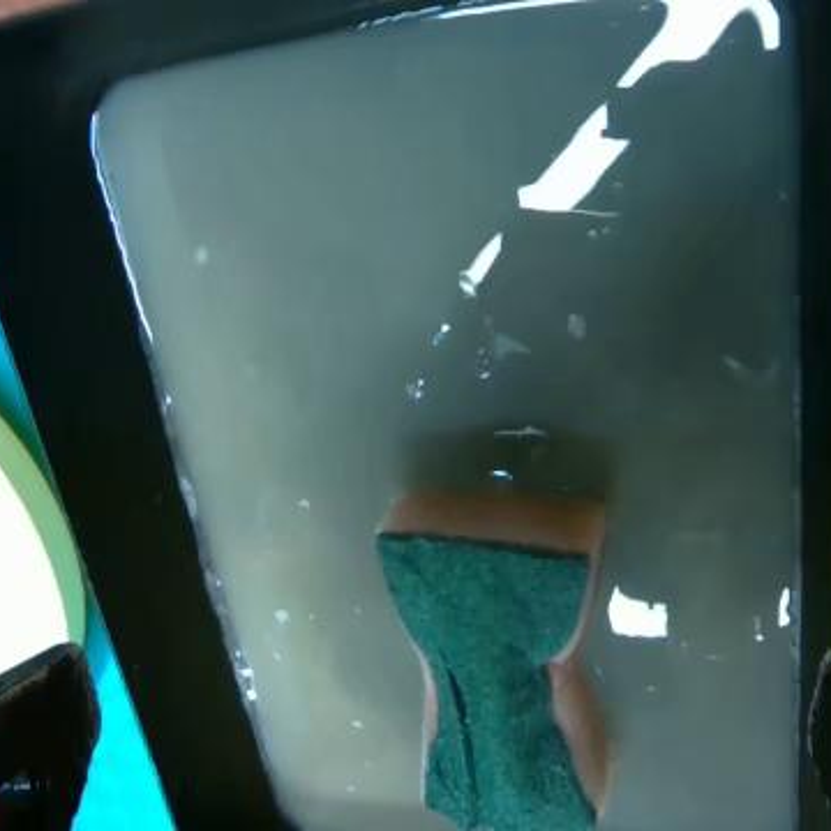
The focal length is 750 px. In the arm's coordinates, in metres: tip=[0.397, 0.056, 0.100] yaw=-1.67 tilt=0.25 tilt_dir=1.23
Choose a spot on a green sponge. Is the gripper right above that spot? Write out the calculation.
Green sponge: at (490, 596)
Spot straight below the gripper: (553, 407)
Gap right in the image ≈ -0.009 m
Gap up in the image ≈ -0.039 m
Image right, in the arm's axes = (cos(yaw), sin(yaw)) = (cos(-1.67), sin(-1.67)) = (-0.099, -0.995)
Image up, in the arm's axes = (-sin(yaw), cos(yaw)) = (0.995, -0.099)
Move = gap right × image right + gap up × image up = -0.009 × (-0.099, -0.995) + (-0.039) × (0.995, -0.099) = (-0.038, 0.013) m
Goal = tip + move = (0.397, 0.056) + (-0.038, 0.013) = (0.359, 0.069) m
Length of the move = √((-0.038)² + 0.013²) = 0.040 m
Lined up (within 0.02 m)? 0.040 ≥ 0.02, so no
